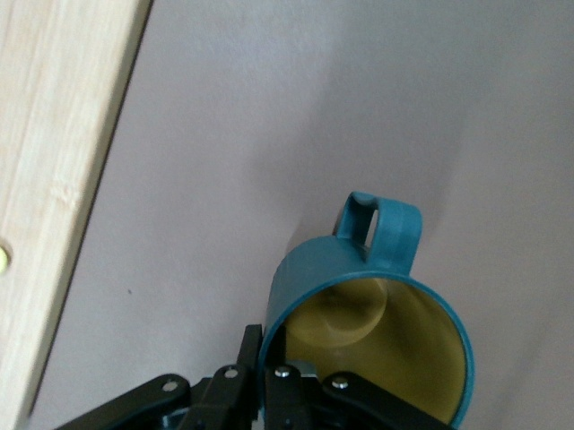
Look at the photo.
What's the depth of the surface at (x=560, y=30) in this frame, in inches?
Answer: 8.3 in.
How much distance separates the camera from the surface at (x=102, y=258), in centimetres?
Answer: 23.2 cm.
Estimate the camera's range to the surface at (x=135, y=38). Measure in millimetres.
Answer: 200 mm.
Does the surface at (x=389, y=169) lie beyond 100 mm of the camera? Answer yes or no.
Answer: Yes.
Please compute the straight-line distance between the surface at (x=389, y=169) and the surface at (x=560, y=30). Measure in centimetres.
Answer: 13.2 cm.
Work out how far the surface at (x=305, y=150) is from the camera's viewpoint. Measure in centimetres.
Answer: 22.2 cm.
